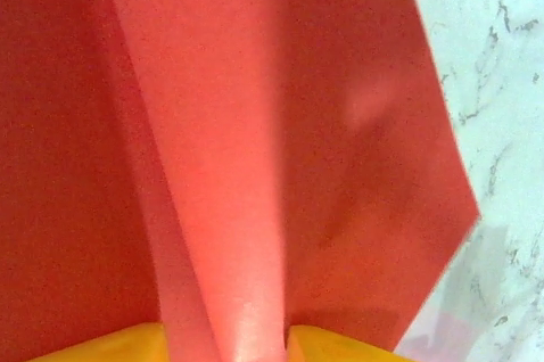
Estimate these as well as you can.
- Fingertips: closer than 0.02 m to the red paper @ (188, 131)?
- No
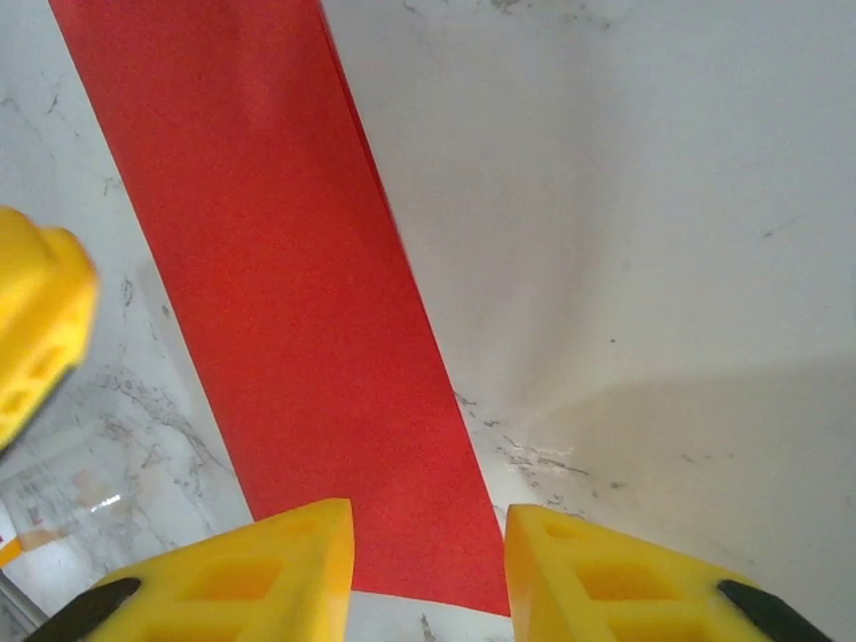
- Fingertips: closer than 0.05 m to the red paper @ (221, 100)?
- No
